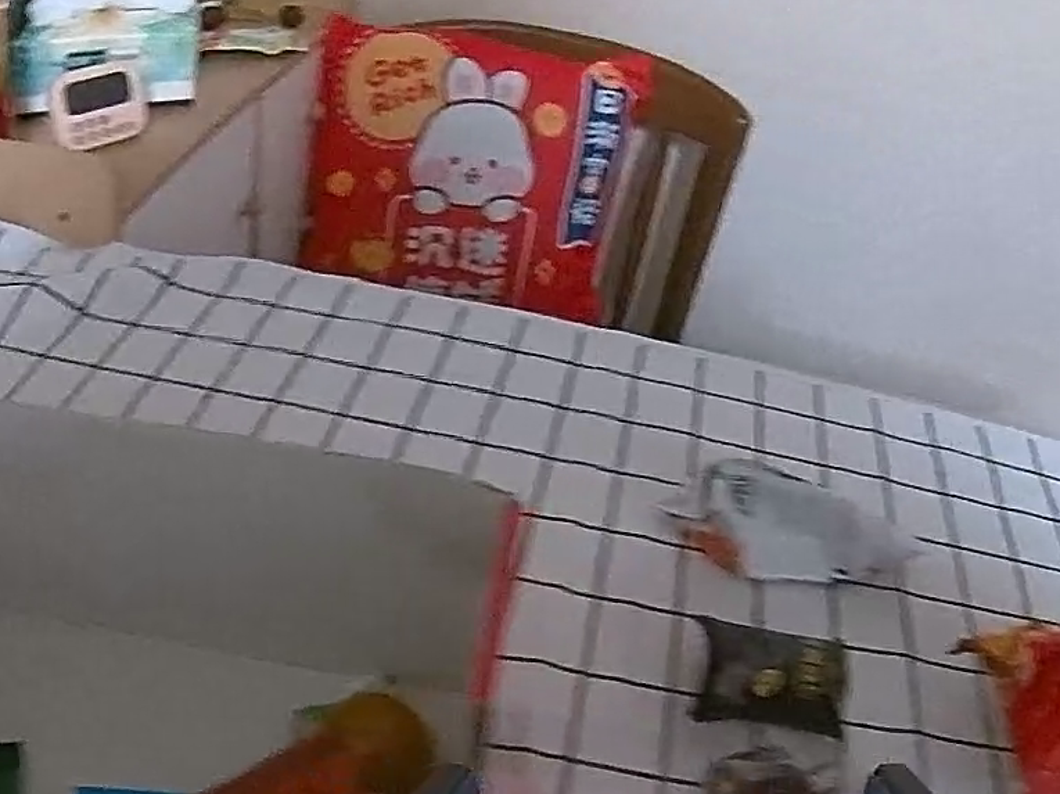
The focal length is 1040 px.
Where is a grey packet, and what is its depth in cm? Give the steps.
Pixel: (783, 531)
Endpoints: (697, 496), (884, 576)
Size in pixels = sqrt((884 - 697)^2 + (576 - 496)^2) = 203 px
True size: about 10.5 cm
Distance from the camera = focal length * true size / size in pixels = 1040 * 10.5 / 203 = 53.8 cm
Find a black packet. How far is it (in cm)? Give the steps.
Pixel: (769, 676)
Endpoints: (703, 669), (845, 687)
Size in pixels = sqrt((845 - 703)^2 + (687 - 669)^2) = 143 px
True size: about 6.1 cm
Distance from the camera = focal length * true size / size in pixels = 1040 * 6.1 / 143 = 44.4 cm
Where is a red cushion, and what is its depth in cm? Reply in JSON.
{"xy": [464, 171], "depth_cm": 103.9}
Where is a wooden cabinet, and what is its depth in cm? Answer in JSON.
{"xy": [35, 171], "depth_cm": 57.7}
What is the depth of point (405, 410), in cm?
55.6
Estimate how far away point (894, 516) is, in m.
0.585
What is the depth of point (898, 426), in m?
0.659
